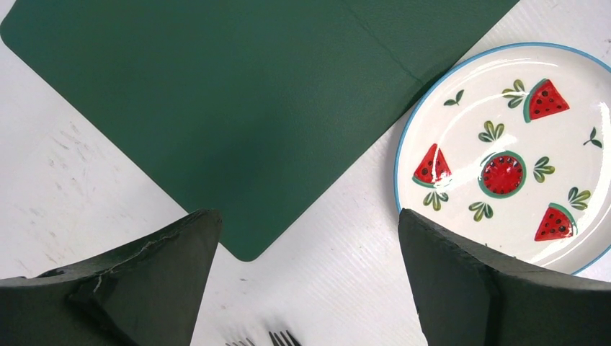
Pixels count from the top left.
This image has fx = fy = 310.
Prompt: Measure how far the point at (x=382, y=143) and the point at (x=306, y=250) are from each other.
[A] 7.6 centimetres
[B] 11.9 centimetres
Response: B

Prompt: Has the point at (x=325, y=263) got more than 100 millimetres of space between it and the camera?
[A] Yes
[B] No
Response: A

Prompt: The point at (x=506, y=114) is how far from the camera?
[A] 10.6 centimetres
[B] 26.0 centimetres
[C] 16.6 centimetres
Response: B

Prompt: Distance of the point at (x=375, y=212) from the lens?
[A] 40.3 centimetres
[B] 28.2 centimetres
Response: B

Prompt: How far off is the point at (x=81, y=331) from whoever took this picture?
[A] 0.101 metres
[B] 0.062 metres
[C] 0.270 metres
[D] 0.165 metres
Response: B

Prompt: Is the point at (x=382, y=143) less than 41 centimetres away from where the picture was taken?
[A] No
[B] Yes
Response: B

